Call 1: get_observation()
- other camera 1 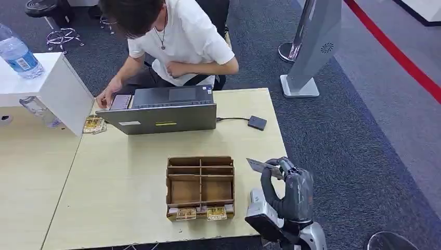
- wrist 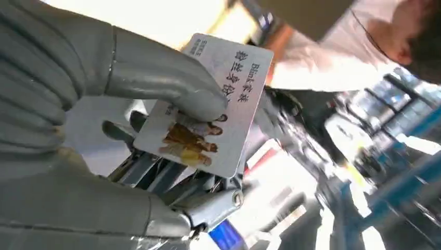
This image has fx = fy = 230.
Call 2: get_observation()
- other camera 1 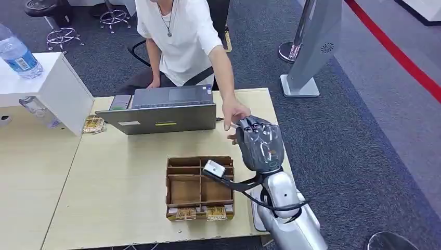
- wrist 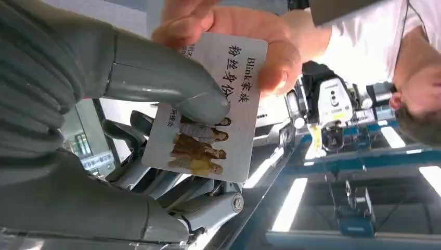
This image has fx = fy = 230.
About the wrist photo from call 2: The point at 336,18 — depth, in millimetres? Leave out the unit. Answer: 187
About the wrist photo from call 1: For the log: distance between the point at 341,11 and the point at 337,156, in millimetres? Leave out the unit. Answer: 1908
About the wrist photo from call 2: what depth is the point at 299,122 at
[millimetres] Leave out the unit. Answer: 1958
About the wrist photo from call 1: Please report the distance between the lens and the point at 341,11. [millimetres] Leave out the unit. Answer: 292
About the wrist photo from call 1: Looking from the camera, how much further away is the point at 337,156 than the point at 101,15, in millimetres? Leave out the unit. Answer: 1617
